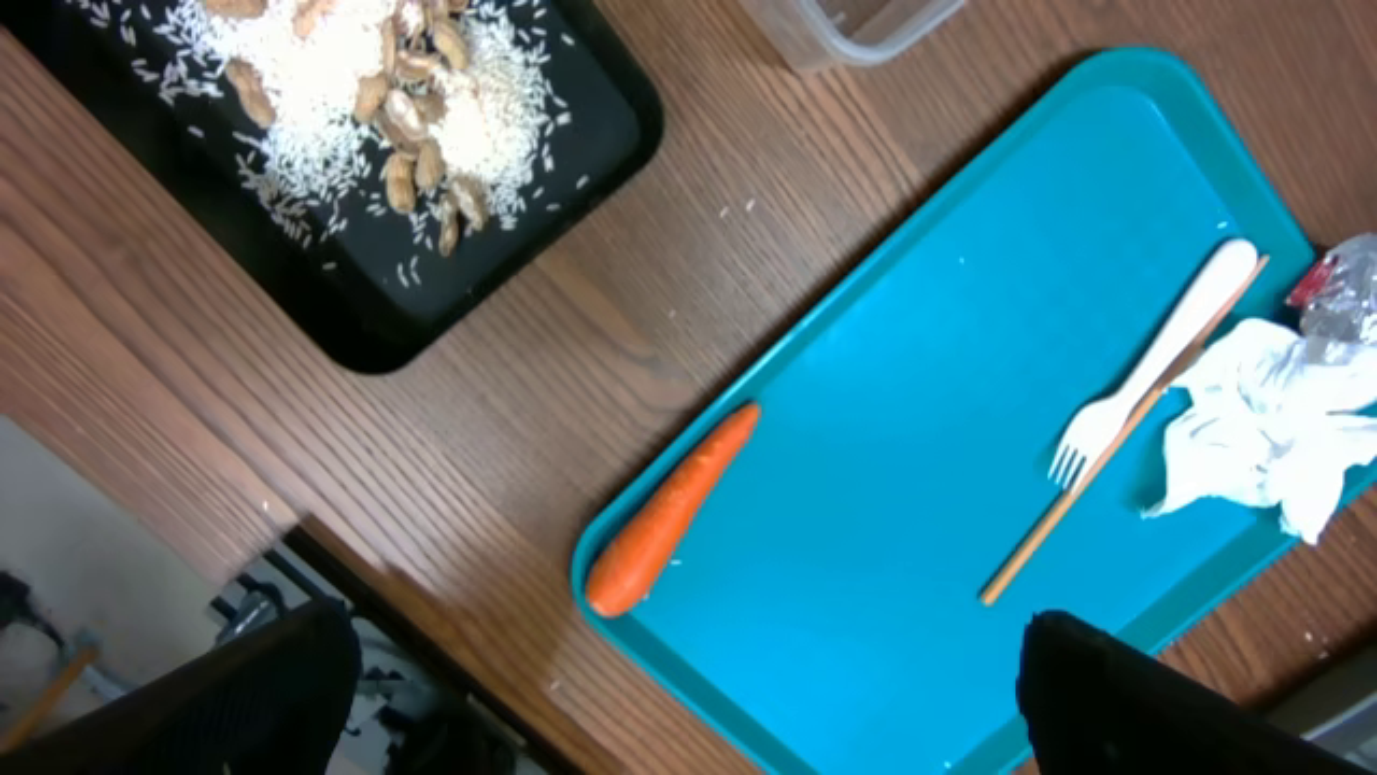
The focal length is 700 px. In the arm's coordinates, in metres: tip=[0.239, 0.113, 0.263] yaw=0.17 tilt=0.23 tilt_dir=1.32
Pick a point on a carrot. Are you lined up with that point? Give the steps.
Carrot: at (633, 560)
Spot straight below the gripper: (638, 328)
Offset right in the picture ≈ -0.005 m
Offset up in the picture ≈ -0.116 m
Picture right, in the arm's axes = (cos(yaw), sin(yaw)) = (cos(0.17), sin(0.17)) = (0.986, 0.169)
Picture up, in the arm's axes = (-sin(yaw), cos(yaw)) = (-0.169, 0.986)
Move = offset right · picture right + offset up · picture up = -0.005 · (0.986, 0.169) + (-0.116) · (-0.169, 0.986) = (0.015, -0.115) m
New position = tip + move = (0.239, 0.113) + (0.015, -0.115) = (0.254, -0.002) m
Length of the move = √(0.015² + (-0.115)²) = 0.116 m
Lined up (within 0.02 m)? 0.116 ≥ 0.02, so no
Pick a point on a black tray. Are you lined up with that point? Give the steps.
Black tray: at (371, 319)
Spot straight below the gripper: (638, 328)
Offset right in the picture ≈ -0.132 m
Offset up in the picture ≈ 0.005 m
Picture right, in the arm's axes = (cos(yaw), sin(yaw)) = (cos(0.17), sin(0.17)) = (0.986, 0.169)
Picture up, in the arm's axes = (-sin(yaw), cos(yaw)) = (-0.169, 0.986)
Move = offset right · picture right + offset up · picture up = -0.132 · (0.986, 0.169) + 0.005 · (-0.169, 0.986) = (-0.131, -0.017) m
New position = tip + move = (0.239, 0.113) + (-0.131, -0.017) = (0.108, 0.096) m
Length of the move = √((-0.131)² + (-0.017)²) = 0.132 m
Lined up (within 0.02 m)? 0.132 ≥ 0.02, so no
